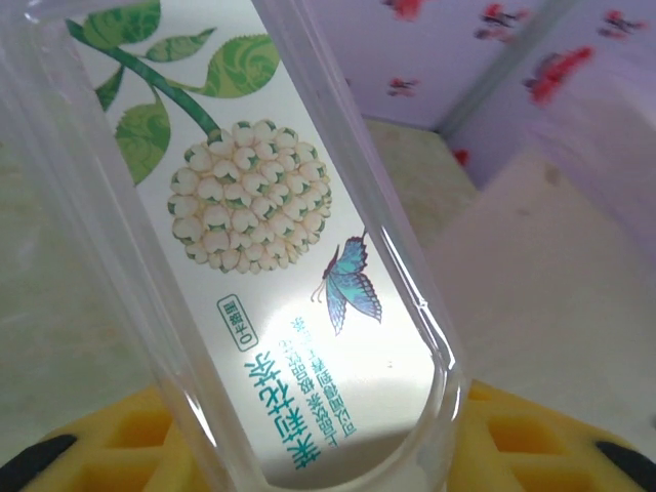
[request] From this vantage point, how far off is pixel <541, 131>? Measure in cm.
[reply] 21.0 centimeters
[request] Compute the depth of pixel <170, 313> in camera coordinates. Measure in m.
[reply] 0.062 meters
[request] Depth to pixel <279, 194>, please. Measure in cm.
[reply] 6.7 centimeters
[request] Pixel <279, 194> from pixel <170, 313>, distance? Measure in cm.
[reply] 2.5 centimeters
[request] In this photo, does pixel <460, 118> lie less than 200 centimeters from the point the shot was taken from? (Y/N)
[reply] Y
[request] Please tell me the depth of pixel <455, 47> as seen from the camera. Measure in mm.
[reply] 715 millimeters
